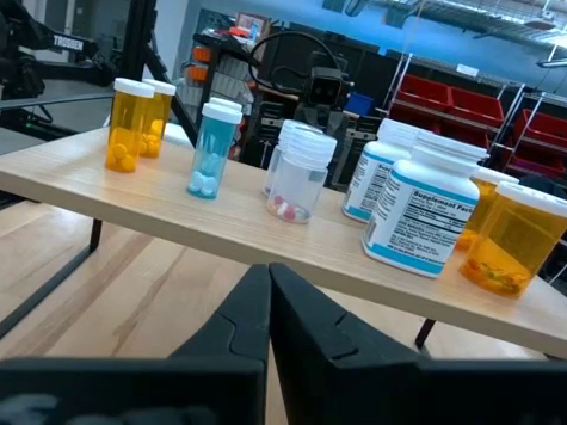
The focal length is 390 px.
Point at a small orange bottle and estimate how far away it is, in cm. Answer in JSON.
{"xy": [135, 92], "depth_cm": 25.3}
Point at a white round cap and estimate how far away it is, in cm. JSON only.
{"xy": [522, 193], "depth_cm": 23.1}
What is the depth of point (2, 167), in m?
0.224
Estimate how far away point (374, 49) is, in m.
3.504
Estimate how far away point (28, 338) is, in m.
0.298
